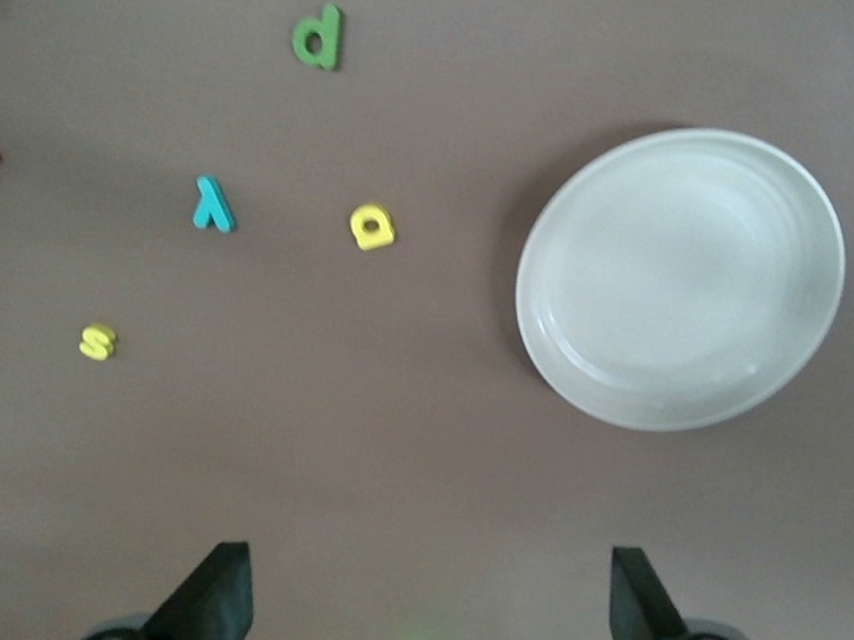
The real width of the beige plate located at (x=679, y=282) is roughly 20 cm.
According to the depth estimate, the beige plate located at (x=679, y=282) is 39 cm from the camera.
